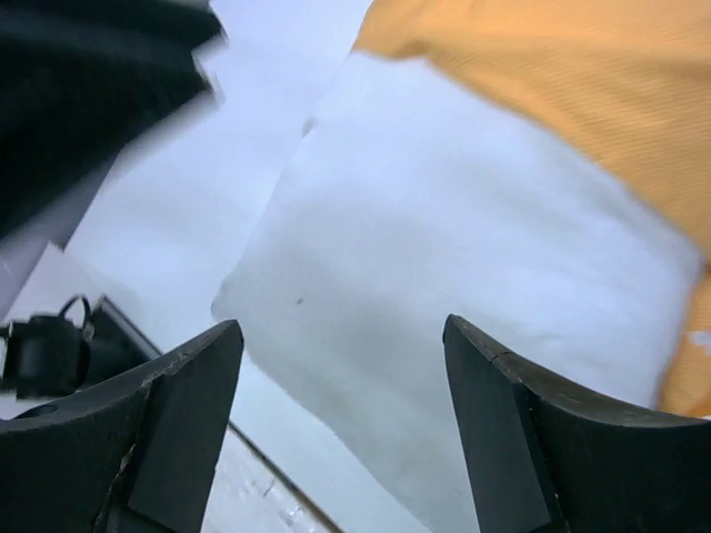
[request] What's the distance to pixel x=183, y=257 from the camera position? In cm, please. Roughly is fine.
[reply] ~55cm
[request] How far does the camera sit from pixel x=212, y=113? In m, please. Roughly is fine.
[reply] ~0.58m
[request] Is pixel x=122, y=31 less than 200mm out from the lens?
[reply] yes
